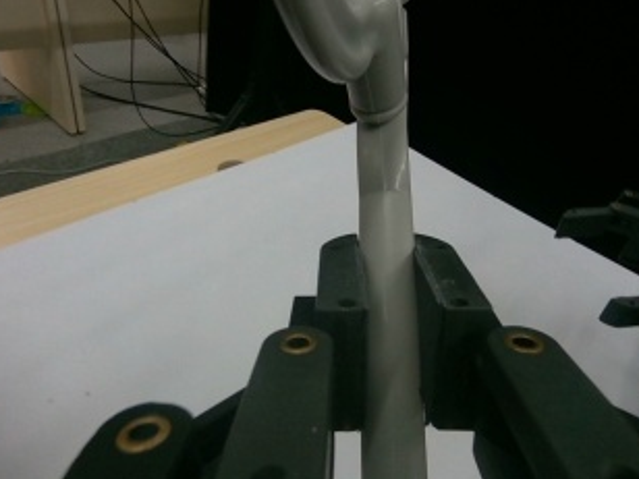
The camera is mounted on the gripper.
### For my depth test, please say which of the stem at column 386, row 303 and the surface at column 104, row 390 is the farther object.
the surface at column 104, row 390

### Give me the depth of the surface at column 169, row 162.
roughly 0.581 meters

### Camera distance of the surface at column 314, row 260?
roughly 0.467 meters

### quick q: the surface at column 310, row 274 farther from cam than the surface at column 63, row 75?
no

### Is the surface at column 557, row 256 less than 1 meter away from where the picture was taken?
yes

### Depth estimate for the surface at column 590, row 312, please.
roughly 0.476 meters

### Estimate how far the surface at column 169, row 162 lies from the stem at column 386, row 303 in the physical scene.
roughly 0.540 meters

